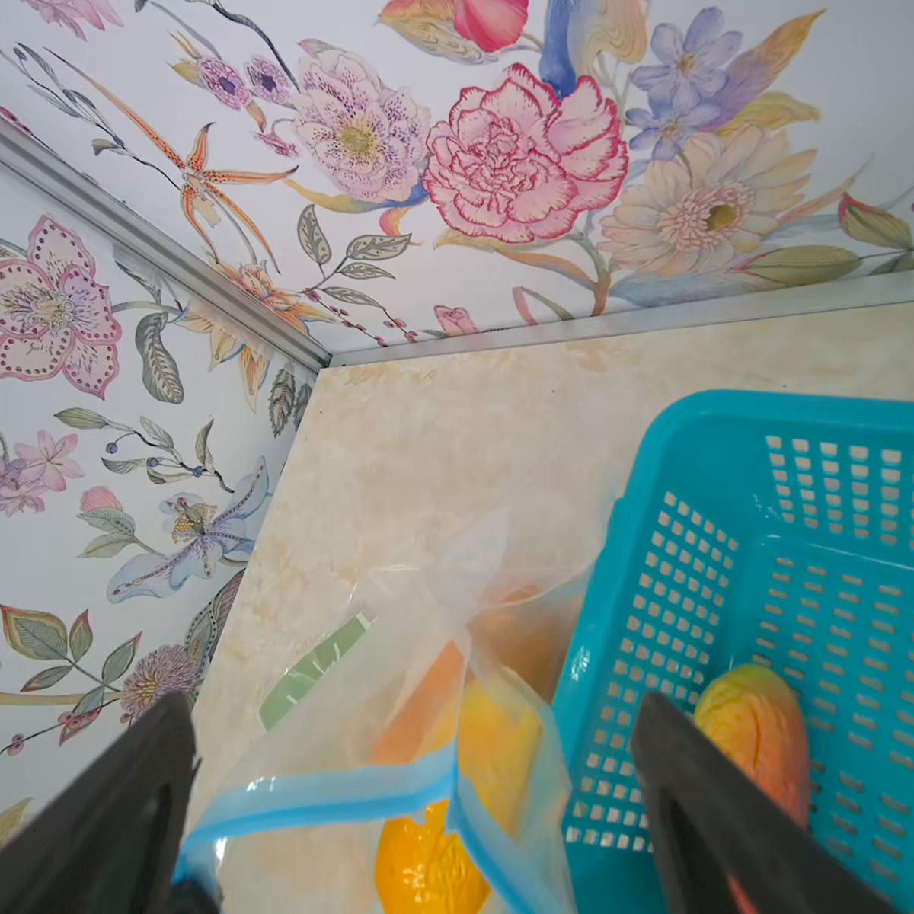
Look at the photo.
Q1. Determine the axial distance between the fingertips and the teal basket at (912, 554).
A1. 14.2 centimetres

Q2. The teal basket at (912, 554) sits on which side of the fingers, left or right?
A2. right

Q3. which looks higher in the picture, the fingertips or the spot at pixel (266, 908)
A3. the fingertips

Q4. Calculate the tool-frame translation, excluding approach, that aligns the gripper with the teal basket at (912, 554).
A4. right by 24.2 centimetres / down by 7.3 centimetres

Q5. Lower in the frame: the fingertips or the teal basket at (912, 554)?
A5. the fingertips

